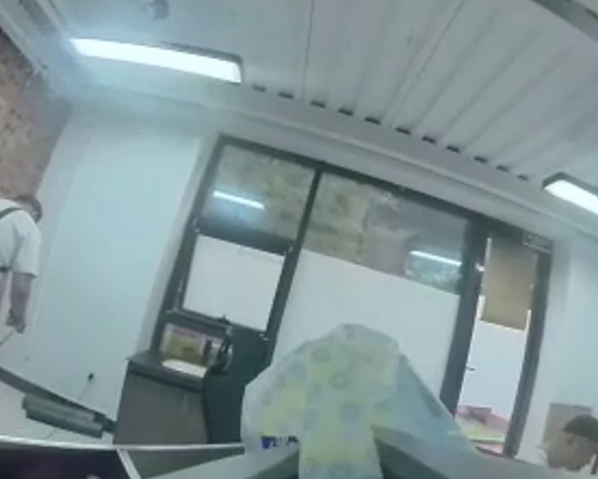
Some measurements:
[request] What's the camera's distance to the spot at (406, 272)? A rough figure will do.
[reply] About 2.77 m.
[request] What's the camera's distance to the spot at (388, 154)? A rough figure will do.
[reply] About 2.55 m.
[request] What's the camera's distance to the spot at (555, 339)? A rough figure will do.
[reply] About 2.48 m.
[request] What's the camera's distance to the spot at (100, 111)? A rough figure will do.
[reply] About 2.58 m.
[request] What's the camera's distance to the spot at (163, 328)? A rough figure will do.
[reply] About 2.46 m.
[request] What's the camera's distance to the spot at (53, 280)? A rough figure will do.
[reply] About 2.24 m.
